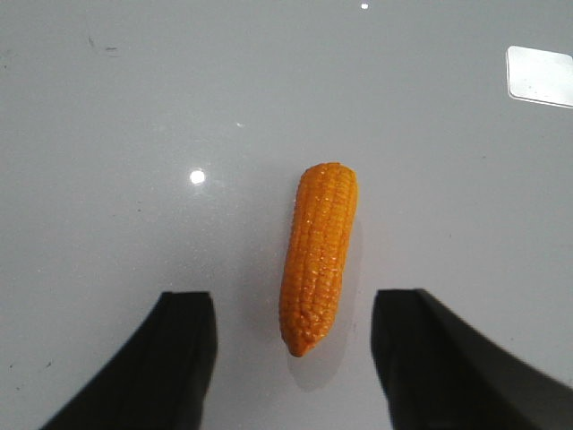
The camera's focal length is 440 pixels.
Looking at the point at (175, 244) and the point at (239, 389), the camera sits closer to the point at (239, 389).
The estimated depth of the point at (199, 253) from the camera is 33 cm.
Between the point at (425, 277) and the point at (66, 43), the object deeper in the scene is the point at (66, 43).
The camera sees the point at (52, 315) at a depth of 30 cm.
